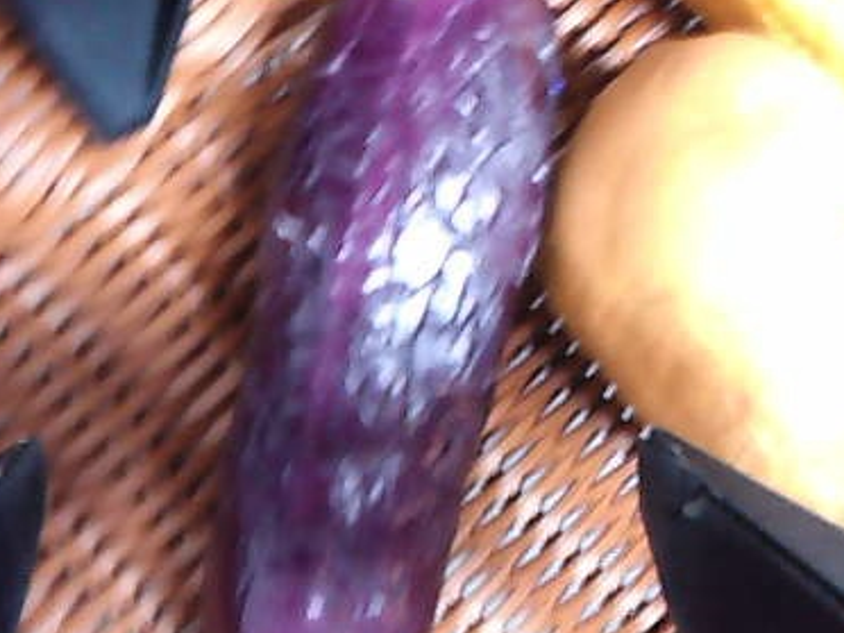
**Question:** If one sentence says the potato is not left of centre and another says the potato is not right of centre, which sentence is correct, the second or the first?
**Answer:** the first

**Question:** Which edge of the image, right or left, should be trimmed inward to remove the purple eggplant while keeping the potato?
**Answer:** left

